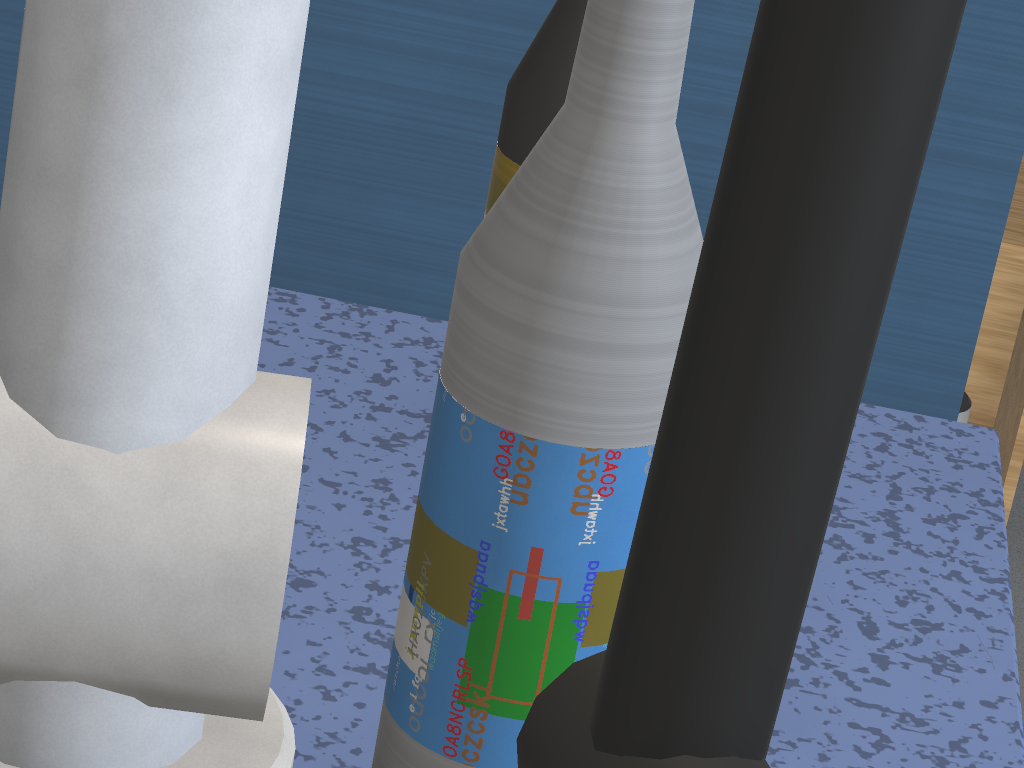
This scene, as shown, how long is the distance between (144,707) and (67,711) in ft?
0.073

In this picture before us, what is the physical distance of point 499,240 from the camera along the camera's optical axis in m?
0.892

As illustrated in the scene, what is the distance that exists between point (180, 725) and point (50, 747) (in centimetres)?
3.9

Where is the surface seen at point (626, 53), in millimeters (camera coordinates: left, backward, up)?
(-32, -870, 91)

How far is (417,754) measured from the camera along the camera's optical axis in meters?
0.949

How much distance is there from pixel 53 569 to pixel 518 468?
0.442 feet

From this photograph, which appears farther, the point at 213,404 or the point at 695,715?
the point at 213,404

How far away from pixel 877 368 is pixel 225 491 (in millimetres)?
758

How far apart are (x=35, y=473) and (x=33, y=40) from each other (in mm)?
119

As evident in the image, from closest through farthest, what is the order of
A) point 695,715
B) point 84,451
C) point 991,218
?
1. point 695,715
2. point 84,451
3. point 991,218

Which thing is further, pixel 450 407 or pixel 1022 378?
pixel 1022 378

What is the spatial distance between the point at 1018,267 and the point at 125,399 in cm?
235.8

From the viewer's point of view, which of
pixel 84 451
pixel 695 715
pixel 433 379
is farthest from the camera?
pixel 433 379

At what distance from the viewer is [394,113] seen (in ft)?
5.103

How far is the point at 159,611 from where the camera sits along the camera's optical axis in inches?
34.30

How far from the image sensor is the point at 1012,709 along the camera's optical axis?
1111 mm

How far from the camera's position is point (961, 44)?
151.1 cm

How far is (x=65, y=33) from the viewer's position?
0.849 m

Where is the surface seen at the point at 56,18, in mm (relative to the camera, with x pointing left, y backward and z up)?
(123, -850, 99)

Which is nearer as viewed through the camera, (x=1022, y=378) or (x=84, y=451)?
(x=84, y=451)

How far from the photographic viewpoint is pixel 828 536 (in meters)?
1.212

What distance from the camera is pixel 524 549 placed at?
908mm

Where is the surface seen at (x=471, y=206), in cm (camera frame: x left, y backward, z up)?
(2.0, -157.1, 8.8)
